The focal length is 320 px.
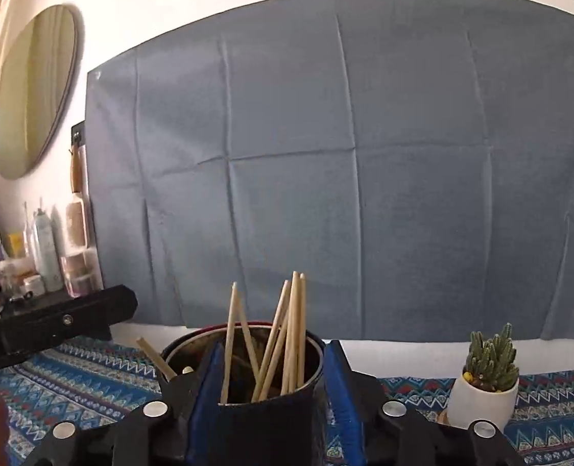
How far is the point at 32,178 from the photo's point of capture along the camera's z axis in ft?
2.261

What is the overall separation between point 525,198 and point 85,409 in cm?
70.9

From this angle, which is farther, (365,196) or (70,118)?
(70,118)

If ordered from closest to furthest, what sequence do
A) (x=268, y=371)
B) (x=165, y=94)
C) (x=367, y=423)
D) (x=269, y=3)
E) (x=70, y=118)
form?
(x=367, y=423), (x=268, y=371), (x=269, y=3), (x=165, y=94), (x=70, y=118)

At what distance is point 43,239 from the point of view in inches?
25.46

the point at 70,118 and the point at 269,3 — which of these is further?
the point at 70,118

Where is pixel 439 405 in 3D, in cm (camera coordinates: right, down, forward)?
(19.2, 20.3, 30.9)

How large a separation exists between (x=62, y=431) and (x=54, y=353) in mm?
591

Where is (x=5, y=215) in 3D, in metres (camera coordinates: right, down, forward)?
(-0.977, -0.101, 0.773)

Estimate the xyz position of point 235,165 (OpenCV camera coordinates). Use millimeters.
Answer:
(-83, -113, 506)

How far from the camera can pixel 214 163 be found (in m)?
0.517

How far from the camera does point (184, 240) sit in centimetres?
55.5

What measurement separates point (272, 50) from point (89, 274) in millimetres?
620

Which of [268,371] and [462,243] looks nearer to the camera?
[268,371]

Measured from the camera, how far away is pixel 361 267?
0.470 meters

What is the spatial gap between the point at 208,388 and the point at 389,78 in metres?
0.474

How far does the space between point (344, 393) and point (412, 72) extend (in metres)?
0.471

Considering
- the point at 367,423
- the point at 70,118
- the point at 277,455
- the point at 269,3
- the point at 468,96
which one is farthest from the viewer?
the point at 70,118

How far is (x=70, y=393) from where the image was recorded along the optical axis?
341 mm

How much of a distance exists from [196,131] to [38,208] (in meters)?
0.571

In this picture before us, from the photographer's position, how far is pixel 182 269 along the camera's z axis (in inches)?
22.34

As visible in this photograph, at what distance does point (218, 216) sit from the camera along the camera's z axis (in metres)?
0.527

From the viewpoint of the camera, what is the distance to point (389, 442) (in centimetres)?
6.3
